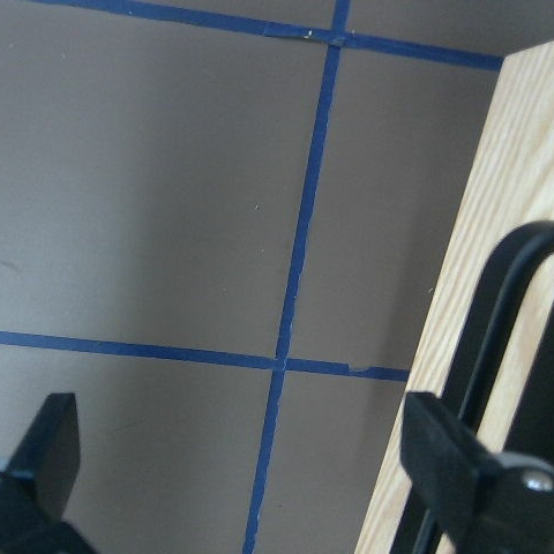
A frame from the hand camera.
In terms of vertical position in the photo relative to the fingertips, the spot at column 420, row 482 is further down.
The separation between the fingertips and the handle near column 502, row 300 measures 8.6 cm.
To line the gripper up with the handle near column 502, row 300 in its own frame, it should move 8.0 cm right and 2.9 cm up.
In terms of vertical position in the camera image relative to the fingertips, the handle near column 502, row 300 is further up.
